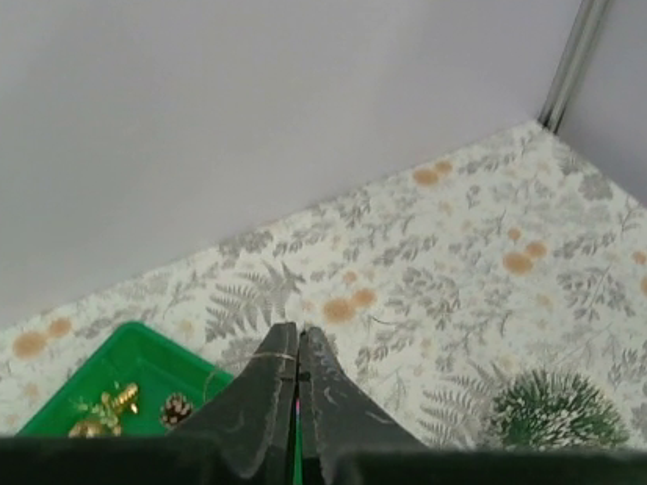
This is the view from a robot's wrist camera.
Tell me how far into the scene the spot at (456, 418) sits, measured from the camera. roughly 695 mm
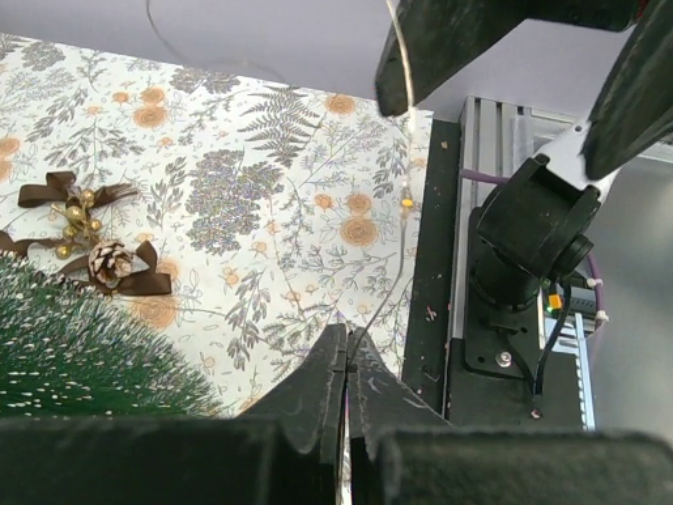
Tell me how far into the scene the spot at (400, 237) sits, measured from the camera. roughly 547 mm
